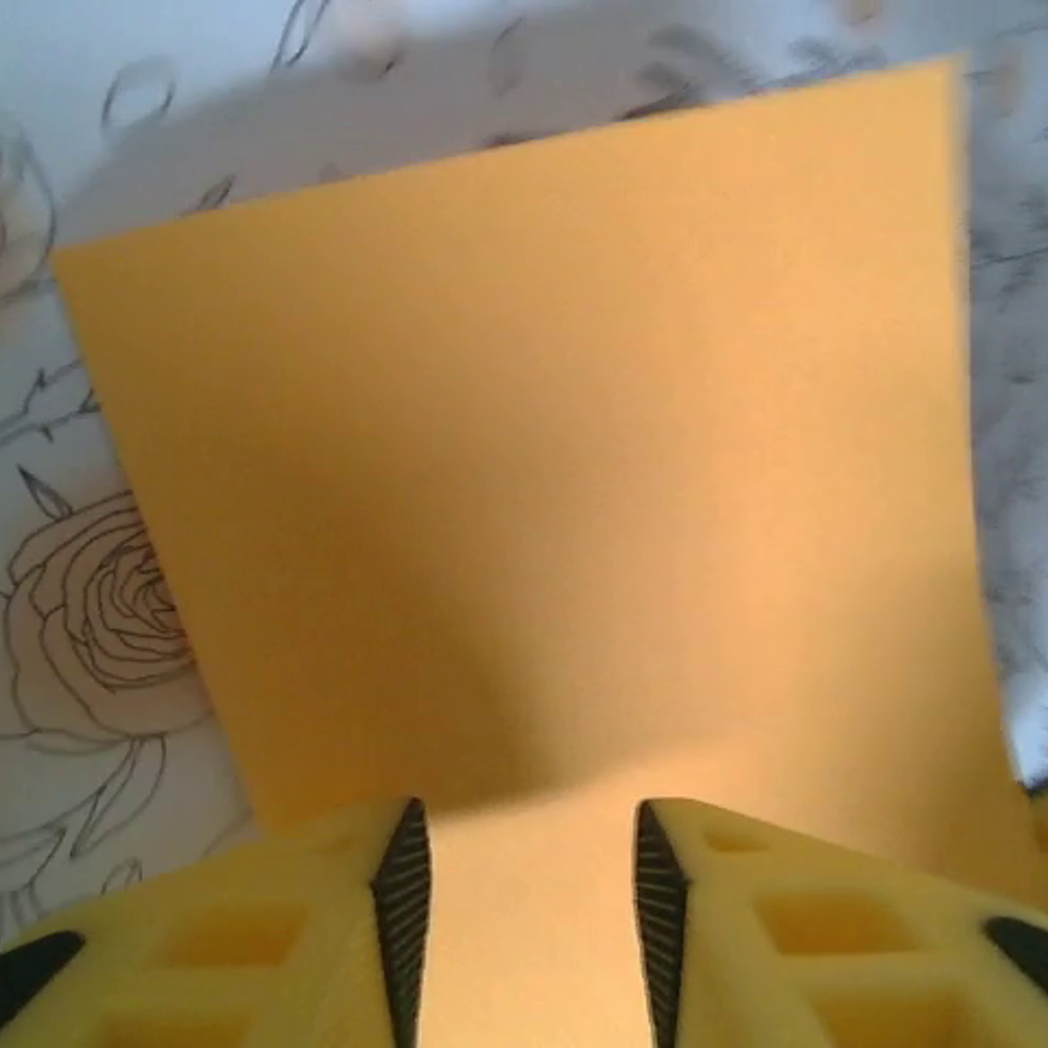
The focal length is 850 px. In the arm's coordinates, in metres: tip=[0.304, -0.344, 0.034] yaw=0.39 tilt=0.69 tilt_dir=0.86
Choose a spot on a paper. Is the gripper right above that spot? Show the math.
Paper: at (551, 437)
Going straight down, the gripper lands at: (463, 790)
Error right in the image ≈ 0.011 m
Error up in the image ≈ 0.043 m
Image right, in the arm's axes = (cos(yaw), sin(yaw)) = (cos(0.39), sin(0.39)) = (0.925, 0.380)
Image up, in the arm's axes = (-sin(yaw), cos(yaw)) = (-0.380, 0.925)
Move = error right · image right + error up · image up = 0.011 · (0.925, 0.380) + 0.043 · (-0.380, 0.925) = (-0.006, 0.044) m
Goal = tip + move = (0.304, -0.344) + (-0.006, 0.044) = (0.298, -0.300) m
Length of the move = √((-0.006)² + 0.044²) = 0.044 m
Lined up (within 0.02 m)? 0.044 ≥ 0.02, so no
